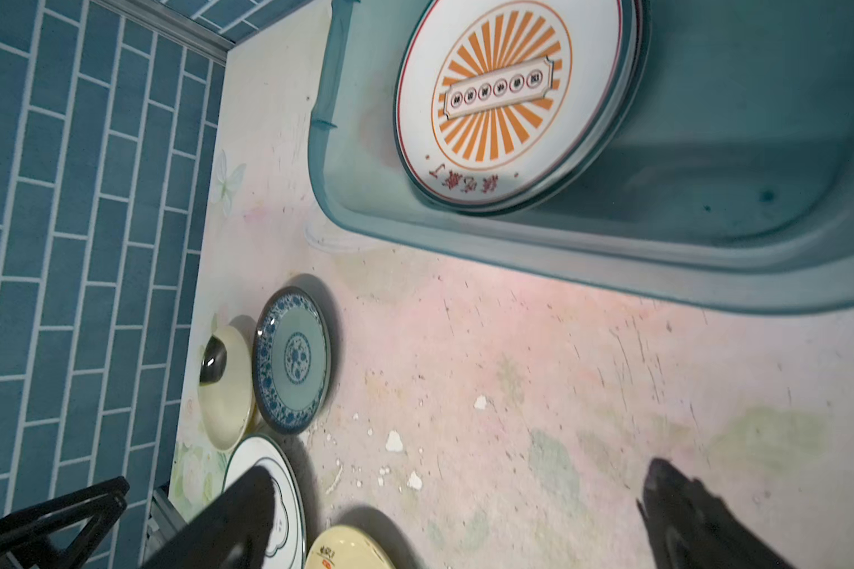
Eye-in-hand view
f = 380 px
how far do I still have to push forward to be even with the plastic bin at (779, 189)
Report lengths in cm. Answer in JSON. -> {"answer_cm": 13.1}
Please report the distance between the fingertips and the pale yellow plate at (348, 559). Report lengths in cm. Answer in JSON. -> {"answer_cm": 34.4}
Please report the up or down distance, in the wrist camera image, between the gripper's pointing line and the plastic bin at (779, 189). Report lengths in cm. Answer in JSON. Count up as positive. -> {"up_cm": 3.2}
